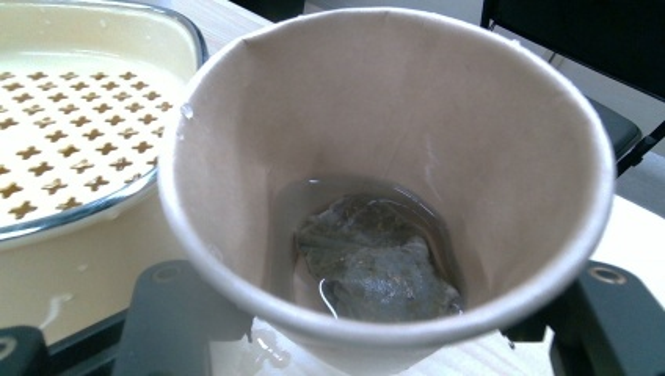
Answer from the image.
How far does the camera sit from the perforated insert at (71, 124)? A rough figure will do. From where the picture was taken, the perforated insert at (71, 124) is about 14 cm away.
Which object has the greater depth, the spot at pixel (25, 295) or the spot at pixel (603, 35)? As for the spot at pixel (25, 295) and the spot at pixel (603, 35), the farther away is the spot at pixel (603, 35).
Checking: how far is the spot at pixel (39, 166) from my camera right now? A rough figure will do. Along the camera's viewing axis, the spot at pixel (39, 166) is 12 cm out.
For this photo, is the spot at pixel (193, 18) or the spot at pixel (566, 32) closer to the camera? In the comparison between the spot at pixel (193, 18) and the spot at pixel (566, 32), the closer to the camera is the spot at pixel (193, 18).
How far is the spot at pixel (662, 271) from where the picture was taken? A rough figure will do. The distance between the lens and the spot at pixel (662, 271) is 27 cm.
